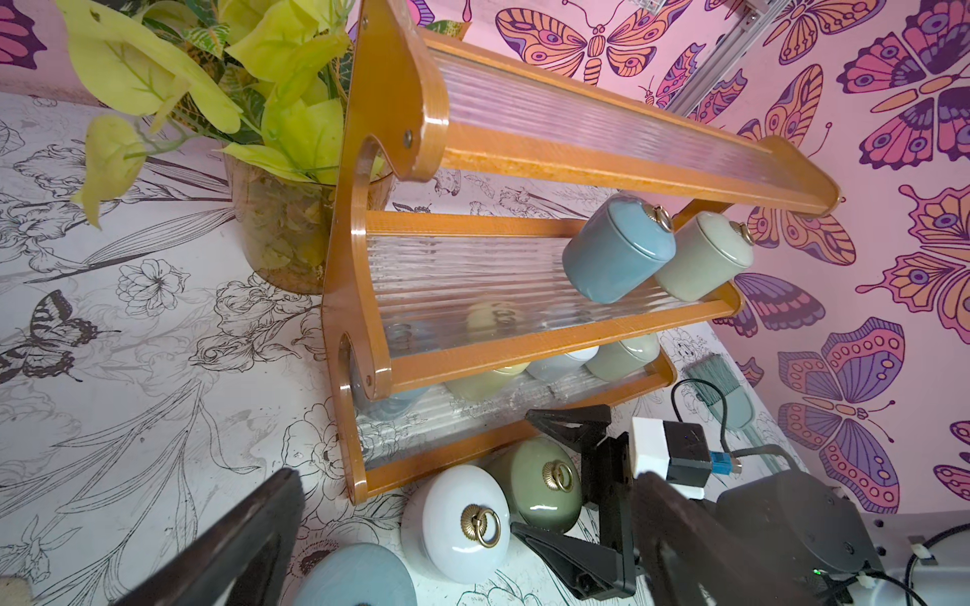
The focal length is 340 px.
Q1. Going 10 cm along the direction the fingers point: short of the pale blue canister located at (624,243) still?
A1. yes

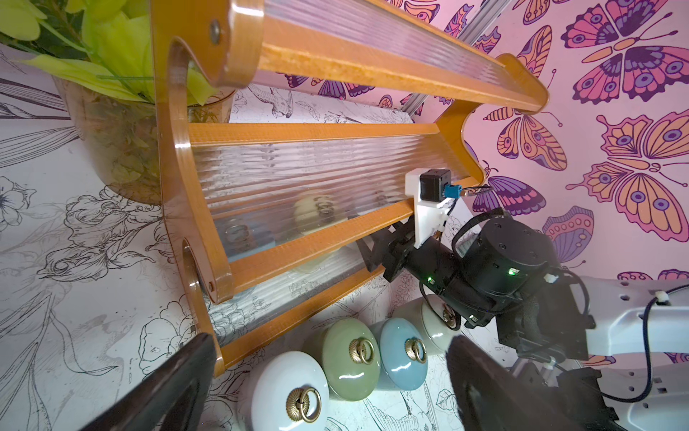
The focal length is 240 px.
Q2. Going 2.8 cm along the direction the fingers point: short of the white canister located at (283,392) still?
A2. yes

